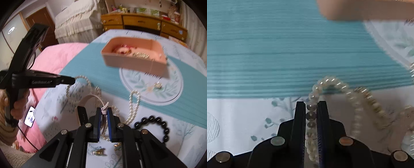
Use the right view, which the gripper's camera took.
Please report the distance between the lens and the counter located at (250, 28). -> 0.171 metres.
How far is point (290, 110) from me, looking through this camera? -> 0.162 metres.
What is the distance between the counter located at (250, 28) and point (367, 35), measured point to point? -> 0.134 metres.
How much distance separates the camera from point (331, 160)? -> 0.075 metres.
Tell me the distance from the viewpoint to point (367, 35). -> 0.197 metres.
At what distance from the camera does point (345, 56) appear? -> 0.185 metres.
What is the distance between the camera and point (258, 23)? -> 0.174 metres.
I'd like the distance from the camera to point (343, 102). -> 0.173 metres.
